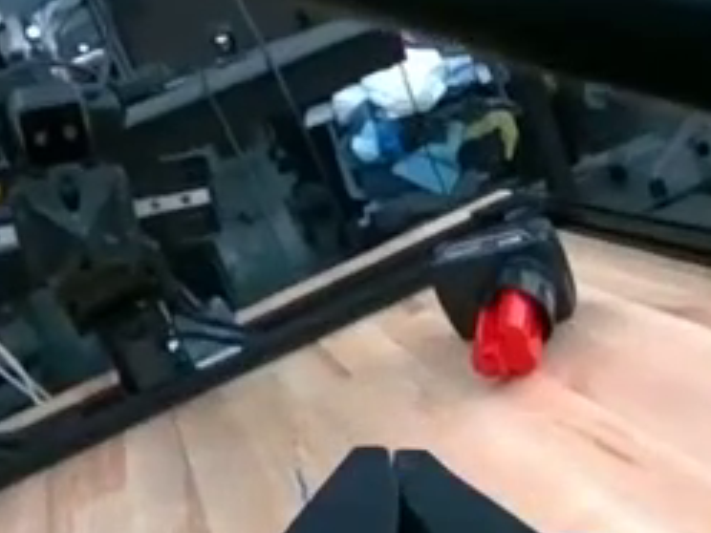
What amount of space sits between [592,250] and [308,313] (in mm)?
235

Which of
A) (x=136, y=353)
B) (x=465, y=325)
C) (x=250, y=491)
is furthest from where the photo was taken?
(x=136, y=353)

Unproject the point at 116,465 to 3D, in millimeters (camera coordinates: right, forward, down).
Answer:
(-174, 655, 145)

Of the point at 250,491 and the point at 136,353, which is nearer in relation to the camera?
the point at 250,491

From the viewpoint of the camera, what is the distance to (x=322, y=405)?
2.046 feet

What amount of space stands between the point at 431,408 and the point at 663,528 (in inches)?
7.90

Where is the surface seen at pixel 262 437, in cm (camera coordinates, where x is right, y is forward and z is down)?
(-6.3, 61.2, 11.5)

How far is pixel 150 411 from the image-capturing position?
0.730m

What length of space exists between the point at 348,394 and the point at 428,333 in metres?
0.085

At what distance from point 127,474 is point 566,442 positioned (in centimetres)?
31.9

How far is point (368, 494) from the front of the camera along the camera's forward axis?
87 mm

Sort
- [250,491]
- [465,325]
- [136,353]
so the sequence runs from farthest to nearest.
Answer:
1. [136,353]
2. [465,325]
3. [250,491]

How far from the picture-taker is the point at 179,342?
771 mm

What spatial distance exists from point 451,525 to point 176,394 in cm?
67.6

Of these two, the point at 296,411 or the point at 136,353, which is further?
the point at 136,353

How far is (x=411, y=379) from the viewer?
61.2 cm

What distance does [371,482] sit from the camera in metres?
0.091

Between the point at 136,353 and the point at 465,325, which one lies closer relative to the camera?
the point at 465,325

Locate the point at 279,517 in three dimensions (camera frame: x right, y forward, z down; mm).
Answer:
(-42, 500, 138)

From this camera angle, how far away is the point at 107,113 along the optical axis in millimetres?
613

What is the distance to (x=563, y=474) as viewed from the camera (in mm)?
445

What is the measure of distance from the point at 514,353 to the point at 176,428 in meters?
0.267

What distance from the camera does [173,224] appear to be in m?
0.617
